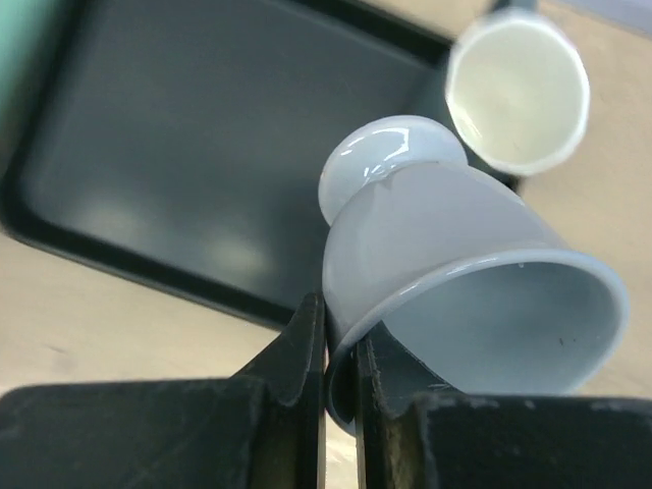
Operator: From this vantage point, how far off is the surface at (111, 208)? (Unit: cm)
Robot: I'd estimate 31.4 cm.
Operator: How far from the camera would you say the surface at (573, 174) is? (Unit: cm)
Robot: Approximately 35.2 cm.
Operator: From where this photo was taken, how far away is the surface at (98, 221)? (Unit: cm)
Robot: Estimated at 31.3 cm.
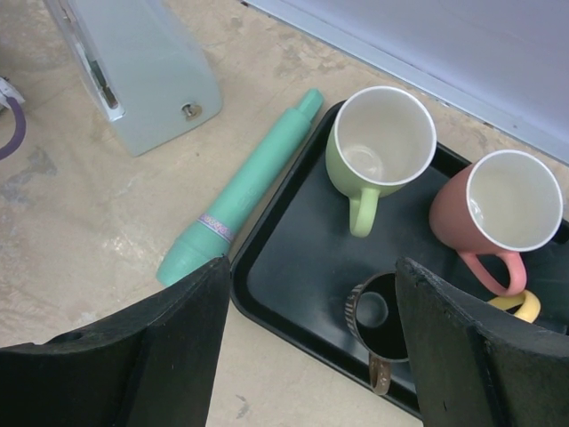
Operator: From this vantage point, how far off is the surface at (469, 395)? (Unit: cm)
Robot: I'd estimate 7.5 cm.
Operator: How far from the camera would you say the surface at (117, 404) is? (Unit: cm)
Robot: Approximately 6.7 cm.
Operator: From where this photo was taken, how far away is the surface at (403, 129)? (Unit: cm)
Robot: Estimated at 32.9 cm.
